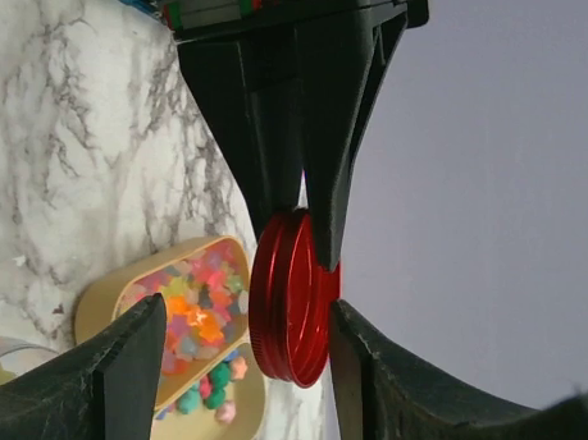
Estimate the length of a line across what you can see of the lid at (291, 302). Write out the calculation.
True size ≈ 5.7 cm
Opposite edges: (278, 378), (308, 211)
Apparent size = √((308 - 278)² + (378 - 211)²) = 170 px
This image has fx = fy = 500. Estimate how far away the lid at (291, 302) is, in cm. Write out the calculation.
Distance from the camera = focal length × true size / apparent size = 500 × 5.7 / 170 = 16.8 cm
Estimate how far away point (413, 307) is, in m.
0.746
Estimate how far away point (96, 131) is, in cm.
38.3
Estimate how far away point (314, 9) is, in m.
0.137
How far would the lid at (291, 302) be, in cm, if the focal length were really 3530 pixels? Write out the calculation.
Distance from the camera = focal length × true size / apparent size = 3530 × 5.7 / 170 = 118.4 cm
